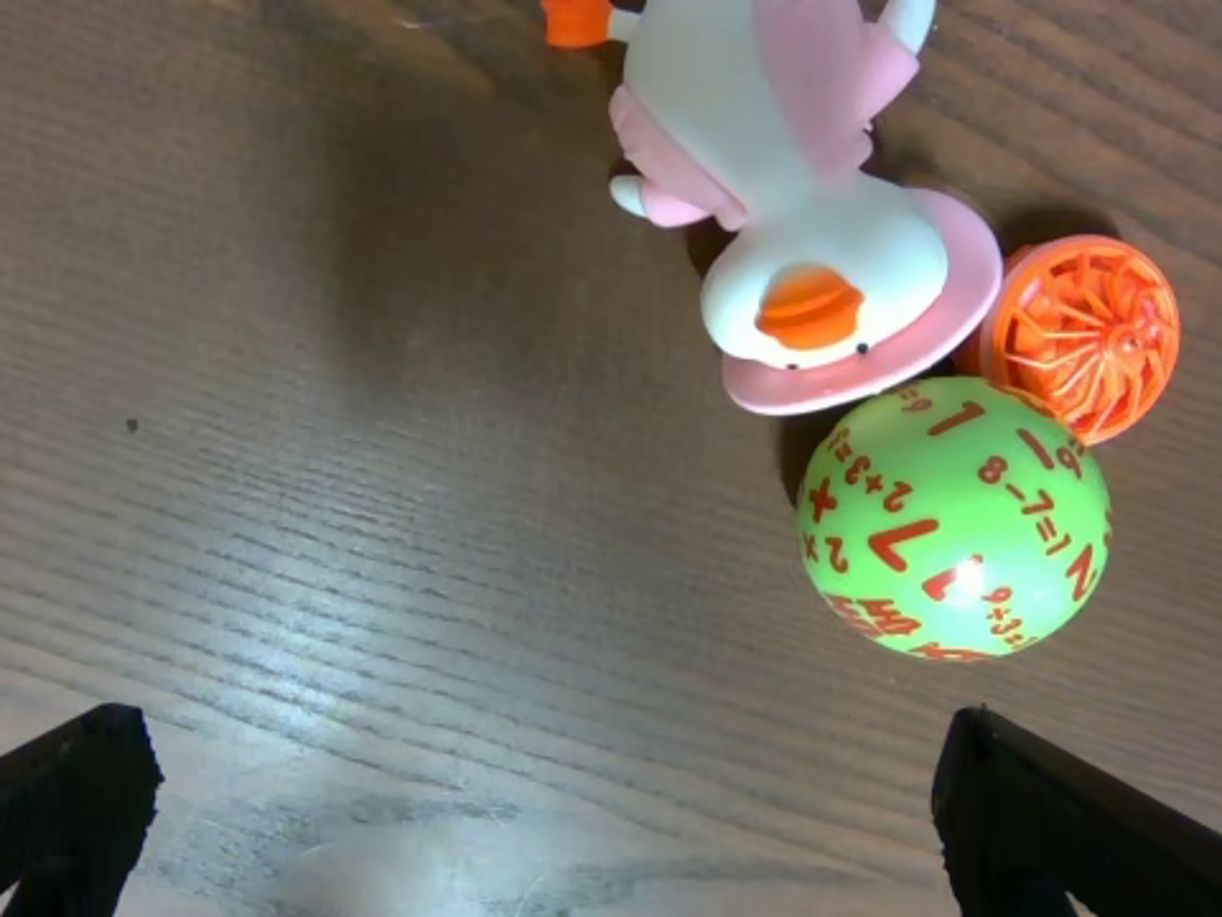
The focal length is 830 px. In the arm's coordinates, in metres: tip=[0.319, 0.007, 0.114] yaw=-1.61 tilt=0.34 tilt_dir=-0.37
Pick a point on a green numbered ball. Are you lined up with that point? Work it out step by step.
Green numbered ball: pixel (950, 508)
Going straight down, the gripper lands at: (471, 524)
Error right in the picture ~ 0.092 m
Error up in the picture ~ 0.015 m
Picture right, in the arm's axes = (cos(yaw), sin(yaw)) = (cos(-1.61), sin(-1.61)) = (-0.039, -0.999)
Picture up, in the arm's axes = (-sin(yaw), cos(yaw)) = (0.999, -0.039)
Move = error right * picture right + error up * picture up = 0.092 * (-0.039, -0.999) + 0.015 * (0.999, -0.039) = (0.011, -0.092) m
New position = tip + move = (0.319, 0.007) + (0.011, -0.092) = (0.330, -0.085) m
Length of the move = sqrt(0.011**2 + (-0.092)**2) = 0.093 m
Lined up (within 0.02 m)? 0.093 >= 0.02, so no
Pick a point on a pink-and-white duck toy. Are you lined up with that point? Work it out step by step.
Pink-and-white duck toy: pixel (856, 276)
Going straight down, the gripper lands at: (471, 524)
Error right in the picture ~ 0.075 m
Error up in the picture ~ 0.061 m
Picture right, in the arm's axes = (cos(yaw), sin(yaw)) = (cos(-1.61), sin(-1.61)) = (-0.039, -0.999)
Picture up, in the arm's axes = (-sin(yaw), cos(yaw)) = (0.999, -0.039)
Move = error right * picture right + error up * picture up = 0.075 * (-0.039, -0.999) + 0.061 * (0.999, -0.039) = (0.058, -0.077) m
New position = tip + move = (0.319, 0.007) + (0.058, -0.077) = (0.377, -0.070) m
Length of the move = sqrt(0.058**2 + (-0.077)**2) = 0.096 m
Lined up (within 0.02 m)? 0.096 >= 0.02, so no
